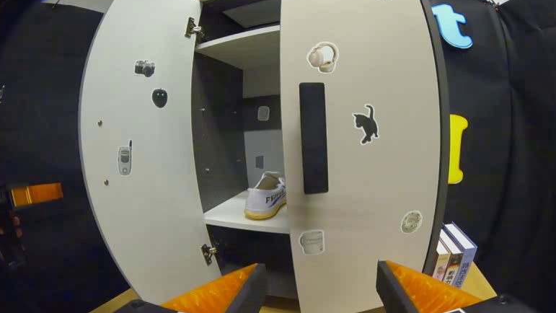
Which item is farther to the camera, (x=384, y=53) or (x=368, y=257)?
(x=368, y=257)

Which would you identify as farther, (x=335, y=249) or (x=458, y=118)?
(x=458, y=118)

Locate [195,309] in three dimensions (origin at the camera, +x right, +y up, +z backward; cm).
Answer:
(-4.5, -8.2, -8.2)

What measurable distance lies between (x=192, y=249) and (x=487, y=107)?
1137 millimetres

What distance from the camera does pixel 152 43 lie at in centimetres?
33.7

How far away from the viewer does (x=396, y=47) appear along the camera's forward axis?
11.75 inches

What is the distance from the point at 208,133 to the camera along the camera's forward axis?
0.562m

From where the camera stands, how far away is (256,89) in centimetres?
71.6

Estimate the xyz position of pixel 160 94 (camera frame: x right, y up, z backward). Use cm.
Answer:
(-23.0, 13.2, -38.7)

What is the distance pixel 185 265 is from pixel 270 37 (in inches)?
23.18

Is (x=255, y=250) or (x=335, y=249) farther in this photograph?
(x=255, y=250)

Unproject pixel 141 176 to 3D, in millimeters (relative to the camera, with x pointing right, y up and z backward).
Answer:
(-239, -36, -348)

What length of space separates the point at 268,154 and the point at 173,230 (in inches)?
16.26

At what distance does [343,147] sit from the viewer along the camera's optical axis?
33.6cm

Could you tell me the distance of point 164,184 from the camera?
40.0cm

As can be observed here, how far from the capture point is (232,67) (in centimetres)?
65.4

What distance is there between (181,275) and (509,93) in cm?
134.8

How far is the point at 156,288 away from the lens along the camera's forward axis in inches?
12.59

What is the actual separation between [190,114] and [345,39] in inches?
14.05

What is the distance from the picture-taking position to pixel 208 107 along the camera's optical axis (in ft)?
1.820

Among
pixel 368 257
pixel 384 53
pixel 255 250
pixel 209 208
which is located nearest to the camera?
pixel 384 53

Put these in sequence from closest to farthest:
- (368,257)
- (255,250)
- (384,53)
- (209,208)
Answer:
1. (384,53)
2. (368,257)
3. (209,208)
4. (255,250)

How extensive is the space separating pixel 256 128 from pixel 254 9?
0.427m
